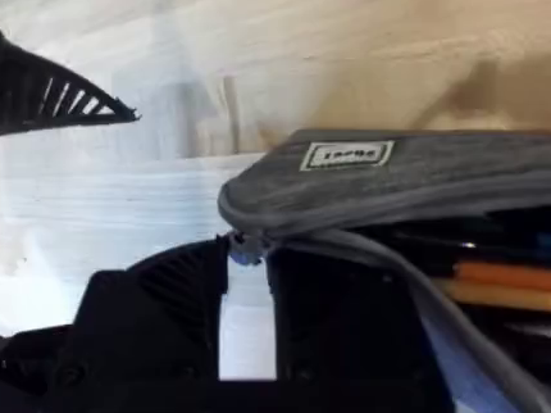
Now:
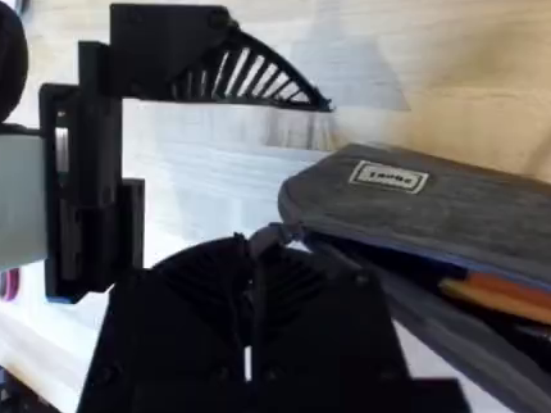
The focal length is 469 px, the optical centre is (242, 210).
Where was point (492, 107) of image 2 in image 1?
[446, 61]
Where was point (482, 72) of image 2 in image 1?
[426, 22]
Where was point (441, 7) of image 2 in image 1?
out of view
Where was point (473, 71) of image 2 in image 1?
[415, 22]
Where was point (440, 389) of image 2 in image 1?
on the gripper
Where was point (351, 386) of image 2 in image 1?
on the gripper
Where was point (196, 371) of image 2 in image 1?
on the gripper
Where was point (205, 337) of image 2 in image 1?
on the gripper
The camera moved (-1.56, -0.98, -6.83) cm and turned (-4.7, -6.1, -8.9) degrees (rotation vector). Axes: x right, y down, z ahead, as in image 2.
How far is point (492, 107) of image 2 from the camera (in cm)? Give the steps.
Match in image 1: (446, 61)
Lens distortion: small
Corrected for the turn = (446, 61) rotated by (4.7, 6.1, 8.9) degrees = (541, 48)
Parallax in y = 48 - 107 = -59 px
Pixels from centre = 48 - 210 = -162 px
Depth = (focal length * move down - pixels from centre * move ahead) / parallax = (469 * (-0.98) - (-162) * (-6.83)) / (-59) = (-459.62 - 1106.46) / (-59) = -1566.08 / (-59) = 26.5 cm
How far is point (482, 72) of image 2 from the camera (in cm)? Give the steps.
Match in image 1: (426, 22)
Lens distortion: small
Corrected for the turn = (426, 22) rotated by (4.7, 6.1, 8.9) degrees = (527, 2)
Parallax in y = 2 - 72 = -70 px
Pixels from centre = 2 - 210 = -208 px
Depth = (focal length * move down - pixels from centre * move ahead) / parallax = (469 * (-0.98) - (-208) * (-6.83)) / (-70) = (-459.62 - 1420.64) / (-70) = -1880.26 / (-70) = 26.9 cm
